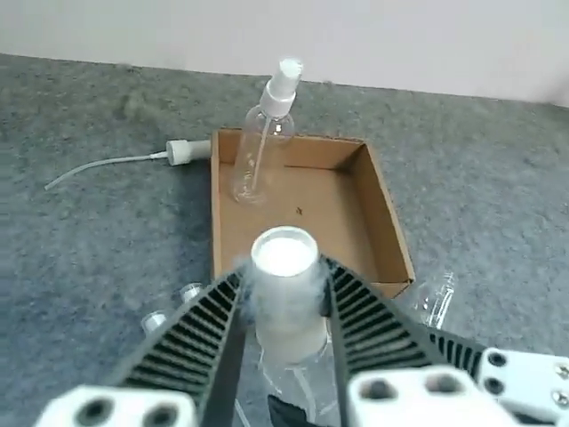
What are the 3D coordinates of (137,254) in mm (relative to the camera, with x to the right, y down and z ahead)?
(-142, 40, 389)

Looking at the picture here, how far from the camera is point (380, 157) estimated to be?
54.2cm

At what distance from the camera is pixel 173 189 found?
0.441 m

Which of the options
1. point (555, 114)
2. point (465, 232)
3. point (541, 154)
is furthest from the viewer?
point (555, 114)

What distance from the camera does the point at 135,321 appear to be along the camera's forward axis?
0.354 m

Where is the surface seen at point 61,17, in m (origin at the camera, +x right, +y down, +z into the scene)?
(-0.268, -0.237, 0.485)

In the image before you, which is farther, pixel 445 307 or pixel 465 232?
pixel 465 232

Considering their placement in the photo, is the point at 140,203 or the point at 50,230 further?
the point at 140,203

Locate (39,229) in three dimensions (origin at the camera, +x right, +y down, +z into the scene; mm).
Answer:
(-232, 15, 383)

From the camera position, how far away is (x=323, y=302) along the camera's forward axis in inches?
4.79

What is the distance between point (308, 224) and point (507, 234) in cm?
25.9

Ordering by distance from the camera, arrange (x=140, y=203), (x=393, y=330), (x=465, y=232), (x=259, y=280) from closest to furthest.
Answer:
1. (x=393, y=330)
2. (x=259, y=280)
3. (x=140, y=203)
4. (x=465, y=232)

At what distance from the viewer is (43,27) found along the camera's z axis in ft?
1.610

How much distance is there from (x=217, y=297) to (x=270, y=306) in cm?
1.6

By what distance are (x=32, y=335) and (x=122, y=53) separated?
1.216 ft

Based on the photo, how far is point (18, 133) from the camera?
441 mm

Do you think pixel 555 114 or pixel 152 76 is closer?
pixel 152 76

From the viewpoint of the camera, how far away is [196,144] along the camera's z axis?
0.456m

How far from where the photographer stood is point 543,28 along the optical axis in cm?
57.1

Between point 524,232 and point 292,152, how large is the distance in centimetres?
31.4

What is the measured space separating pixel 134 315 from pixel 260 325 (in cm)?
27.1

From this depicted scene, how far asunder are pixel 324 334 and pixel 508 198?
1.683 ft

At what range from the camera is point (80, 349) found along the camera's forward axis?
0.333 meters
